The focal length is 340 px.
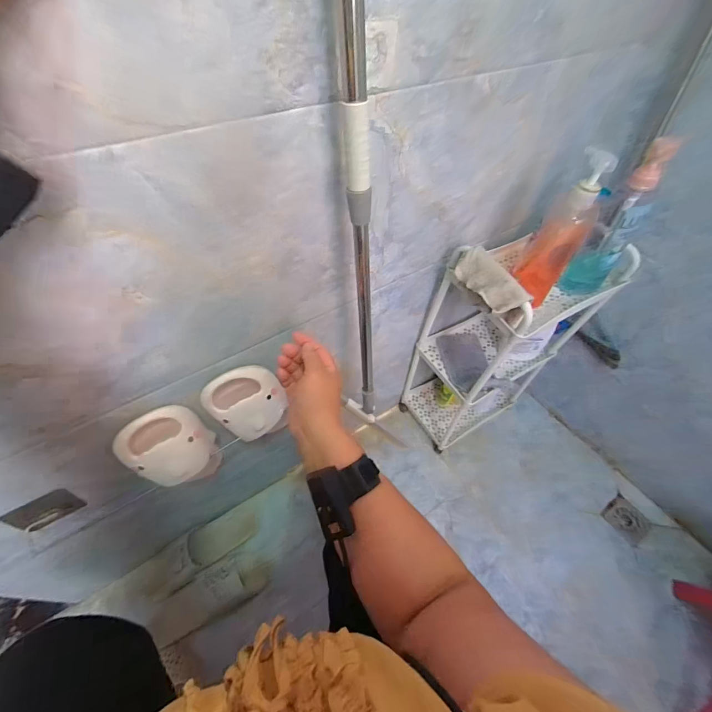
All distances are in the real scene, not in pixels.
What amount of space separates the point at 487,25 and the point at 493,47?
3.0 cm

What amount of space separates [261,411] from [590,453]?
98.8 centimetres

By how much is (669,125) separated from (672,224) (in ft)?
0.66

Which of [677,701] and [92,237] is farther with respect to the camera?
[677,701]

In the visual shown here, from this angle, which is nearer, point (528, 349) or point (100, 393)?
point (100, 393)

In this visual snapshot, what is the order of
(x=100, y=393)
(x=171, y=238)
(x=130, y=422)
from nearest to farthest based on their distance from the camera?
(x=171, y=238)
(x=100, y=393)
(x=130, y=422)

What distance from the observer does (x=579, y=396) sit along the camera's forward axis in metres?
1.05

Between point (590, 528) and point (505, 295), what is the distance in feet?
2.52

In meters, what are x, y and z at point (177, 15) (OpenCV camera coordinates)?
(-0.134, -0.256, 0.258)

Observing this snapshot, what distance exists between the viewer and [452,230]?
65.7 centimetres

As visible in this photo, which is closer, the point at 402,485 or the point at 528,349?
the point at 528,349

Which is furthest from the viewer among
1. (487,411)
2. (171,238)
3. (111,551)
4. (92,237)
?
(487,411)

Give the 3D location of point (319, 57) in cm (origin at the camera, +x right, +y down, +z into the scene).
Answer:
(-3.5, -28.7, 33.0)

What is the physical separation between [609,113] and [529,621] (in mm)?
1105

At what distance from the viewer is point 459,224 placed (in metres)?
0.66

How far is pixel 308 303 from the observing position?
21.64 inches

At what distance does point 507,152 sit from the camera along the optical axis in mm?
600

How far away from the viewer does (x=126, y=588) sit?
0.82 metres

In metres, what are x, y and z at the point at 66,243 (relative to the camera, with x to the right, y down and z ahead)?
(-0.261, -0.102, 0.311)

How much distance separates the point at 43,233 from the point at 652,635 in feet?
4.22

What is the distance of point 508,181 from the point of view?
0.67 m

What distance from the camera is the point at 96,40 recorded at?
24.3 centimetres

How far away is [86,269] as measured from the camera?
33.5cm
